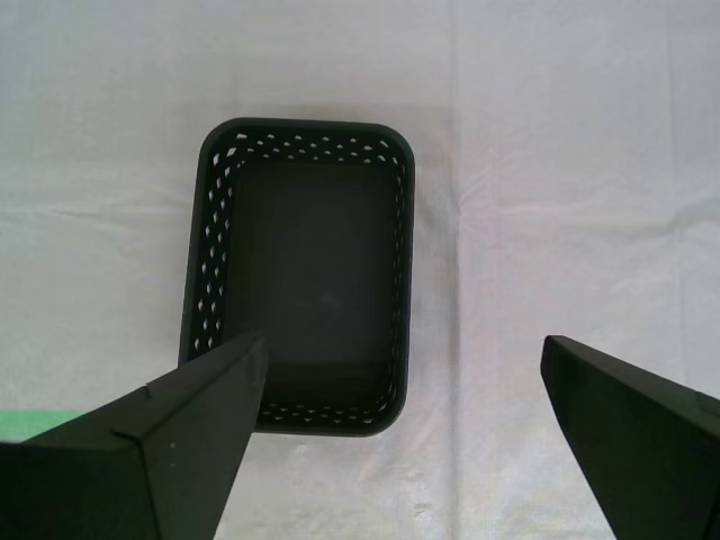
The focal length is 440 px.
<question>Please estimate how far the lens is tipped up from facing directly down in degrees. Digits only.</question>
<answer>7</answer>
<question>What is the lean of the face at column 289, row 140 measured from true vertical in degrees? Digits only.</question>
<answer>4</answer>
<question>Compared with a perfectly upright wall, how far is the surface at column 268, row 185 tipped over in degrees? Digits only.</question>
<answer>89</answer>
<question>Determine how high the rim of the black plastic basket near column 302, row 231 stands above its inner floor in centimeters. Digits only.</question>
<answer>5.4</answer>
